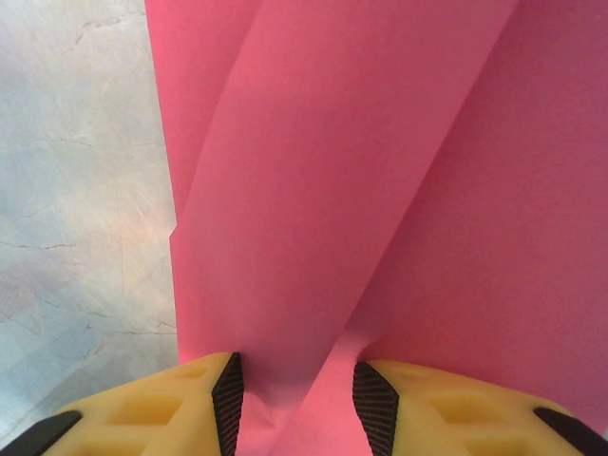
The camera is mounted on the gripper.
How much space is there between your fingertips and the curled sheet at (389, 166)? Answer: The gap is 5.5 centimeters.
